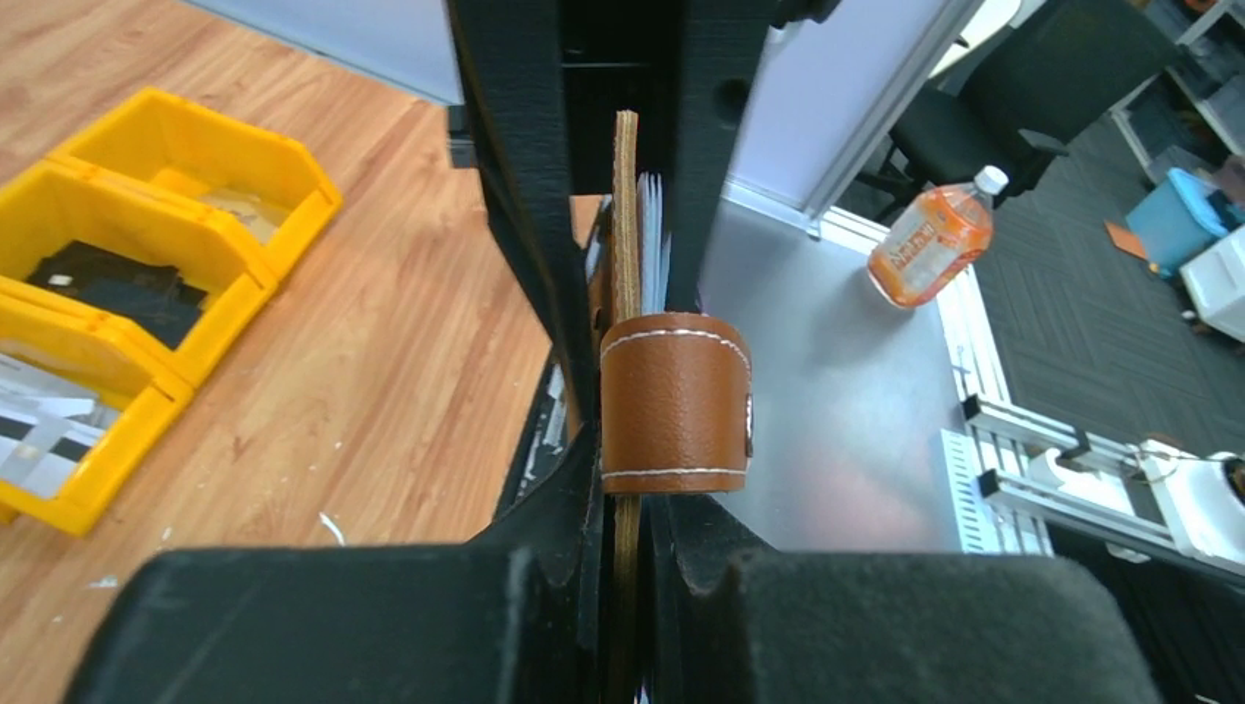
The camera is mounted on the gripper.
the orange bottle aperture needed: 4 inches.
